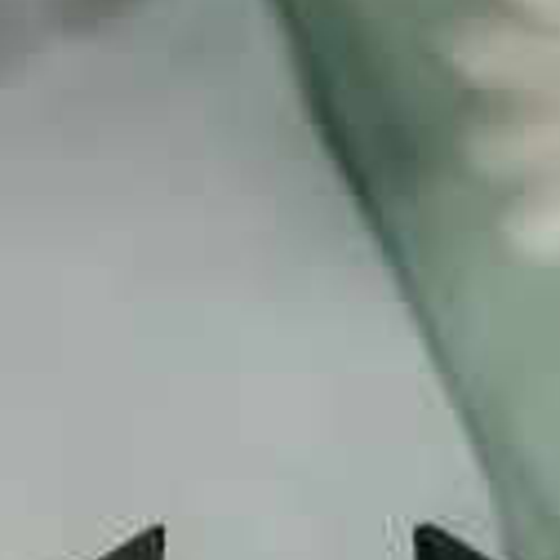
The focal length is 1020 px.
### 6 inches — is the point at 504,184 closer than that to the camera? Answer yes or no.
no

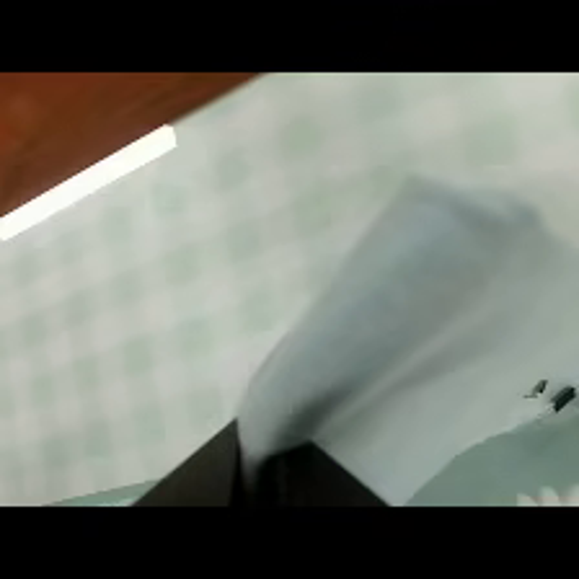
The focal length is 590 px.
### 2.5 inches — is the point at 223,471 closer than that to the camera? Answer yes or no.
no

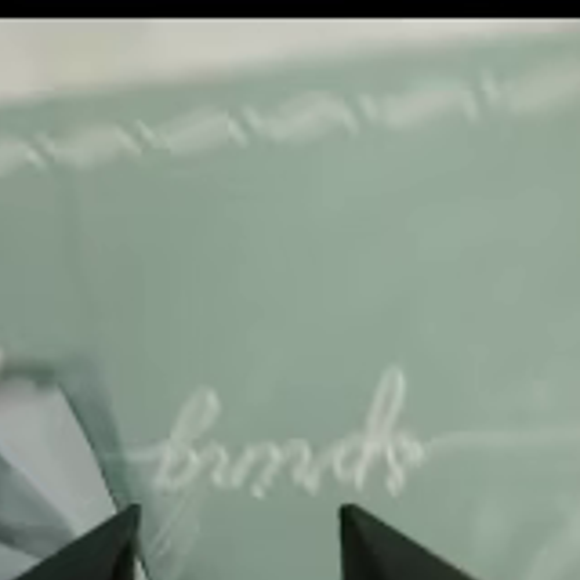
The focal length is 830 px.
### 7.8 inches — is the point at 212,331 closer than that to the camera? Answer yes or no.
no

